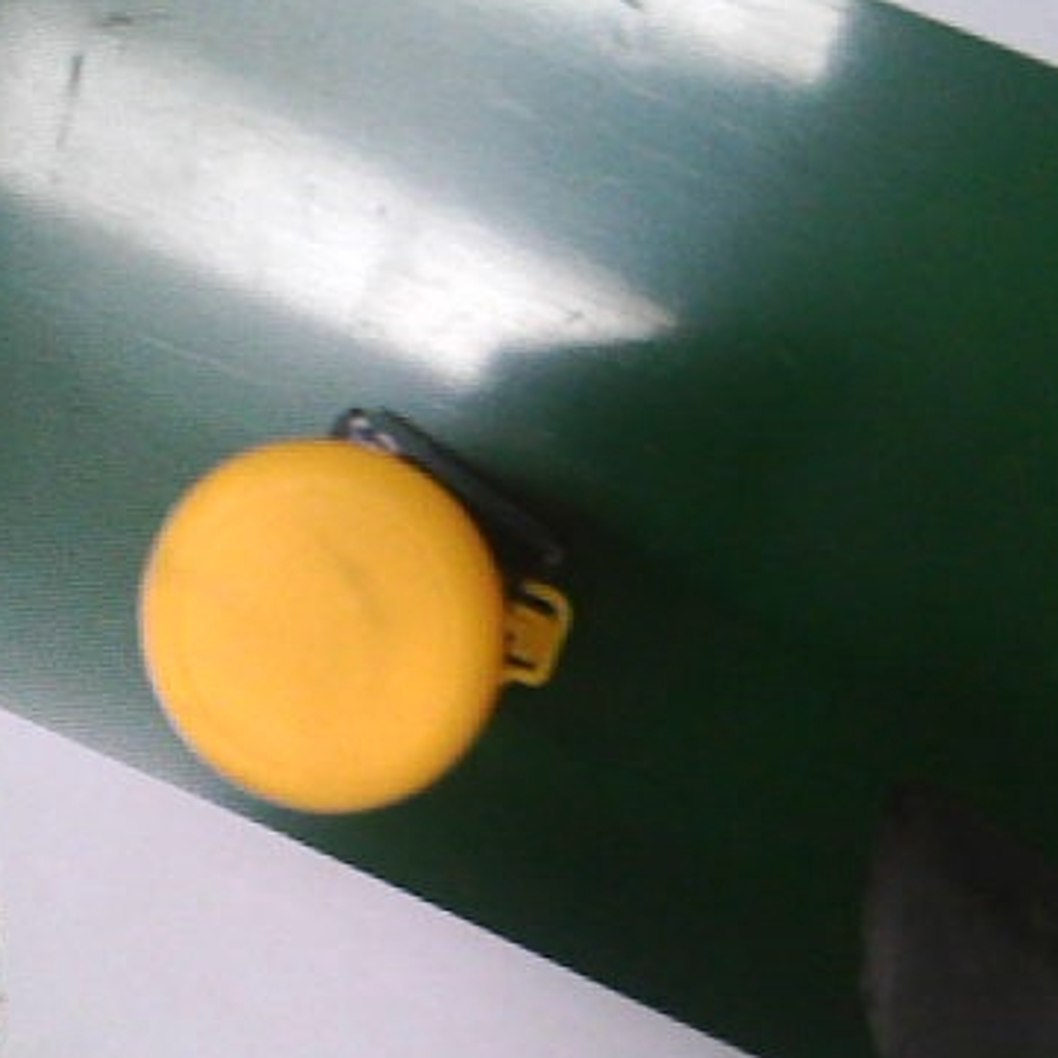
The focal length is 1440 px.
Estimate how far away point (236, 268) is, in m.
0.218
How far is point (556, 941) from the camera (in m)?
0.219
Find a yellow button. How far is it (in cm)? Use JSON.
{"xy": [324, 592], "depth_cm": 15.7}
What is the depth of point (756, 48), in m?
0.205
